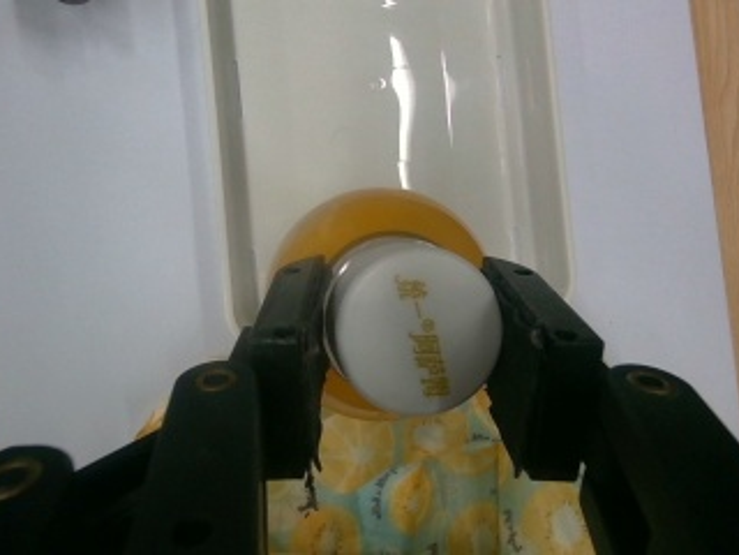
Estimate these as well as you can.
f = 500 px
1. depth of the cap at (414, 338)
Around 8.8 centimetres
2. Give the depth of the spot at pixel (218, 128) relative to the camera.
Around 27.7 centimetres
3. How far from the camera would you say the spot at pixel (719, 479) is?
Around 5.5 centimetres
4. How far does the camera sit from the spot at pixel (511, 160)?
Around 33.5 centimetres
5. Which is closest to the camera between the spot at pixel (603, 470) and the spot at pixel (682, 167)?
The spot at pixel (603, 470)
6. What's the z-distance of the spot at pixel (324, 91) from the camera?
Around 31.1 centimetres
